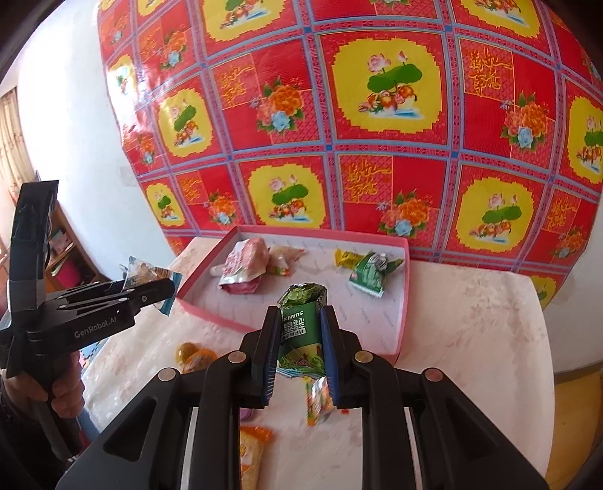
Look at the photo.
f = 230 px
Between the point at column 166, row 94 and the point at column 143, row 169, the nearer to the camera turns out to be the point at column 166, row 94.
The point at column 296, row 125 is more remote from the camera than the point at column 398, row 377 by one hundred seventy-nine millimetres.
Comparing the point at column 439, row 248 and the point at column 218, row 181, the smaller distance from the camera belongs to the point at column 439, row 248.
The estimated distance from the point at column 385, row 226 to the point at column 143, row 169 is four hundred seventy-five millimetres.
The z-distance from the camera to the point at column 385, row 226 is two hundred ninety-four millimetres.
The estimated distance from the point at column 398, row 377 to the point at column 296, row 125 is two hundred sixty-seven millimetres.
